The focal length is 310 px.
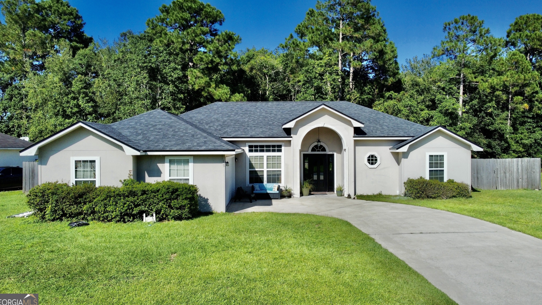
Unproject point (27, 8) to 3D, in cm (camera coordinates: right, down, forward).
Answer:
(-3058, -1810, 3847)

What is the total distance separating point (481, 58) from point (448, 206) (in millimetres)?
20988

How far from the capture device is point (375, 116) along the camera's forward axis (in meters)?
18.9

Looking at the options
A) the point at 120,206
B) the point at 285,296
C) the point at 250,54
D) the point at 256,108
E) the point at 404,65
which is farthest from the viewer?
the point at 404,65

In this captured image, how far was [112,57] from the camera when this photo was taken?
37485 mm

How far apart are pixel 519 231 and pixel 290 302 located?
27.0ft

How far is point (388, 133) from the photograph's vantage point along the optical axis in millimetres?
16670

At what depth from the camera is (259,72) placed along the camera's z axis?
37001 millimetres

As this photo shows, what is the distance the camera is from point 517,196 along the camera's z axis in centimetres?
1568

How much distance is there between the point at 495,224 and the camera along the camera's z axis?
9976 mm

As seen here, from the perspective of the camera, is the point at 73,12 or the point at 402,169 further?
the point at 73,12

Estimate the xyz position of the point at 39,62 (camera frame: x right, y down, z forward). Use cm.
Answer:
(-3035, -1184, 4009)

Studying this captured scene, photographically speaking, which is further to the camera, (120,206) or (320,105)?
(320,105)

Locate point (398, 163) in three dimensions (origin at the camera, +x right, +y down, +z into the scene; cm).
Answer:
(683, 60, 1642)

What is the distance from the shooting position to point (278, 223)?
9.94 m

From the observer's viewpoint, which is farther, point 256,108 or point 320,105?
point 256,108

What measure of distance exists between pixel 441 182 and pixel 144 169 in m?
14.4

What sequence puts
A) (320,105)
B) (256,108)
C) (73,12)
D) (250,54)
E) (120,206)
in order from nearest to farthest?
1. (120,206)
2. (320,105)
3. (256,108)
4. (250,54)
5. (73,12)

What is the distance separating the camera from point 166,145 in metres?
12.1

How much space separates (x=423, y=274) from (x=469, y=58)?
91.2 ft

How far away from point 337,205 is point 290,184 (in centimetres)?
302

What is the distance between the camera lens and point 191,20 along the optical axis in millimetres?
33222

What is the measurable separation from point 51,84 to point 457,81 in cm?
3594
